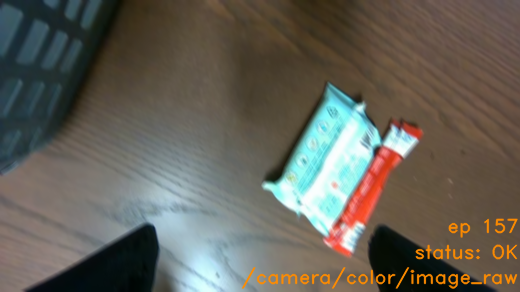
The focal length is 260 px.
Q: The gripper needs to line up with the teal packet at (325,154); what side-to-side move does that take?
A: Estimate: 61 mm to the right.
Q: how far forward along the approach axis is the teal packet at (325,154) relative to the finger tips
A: 153 mm in the pointing direction.
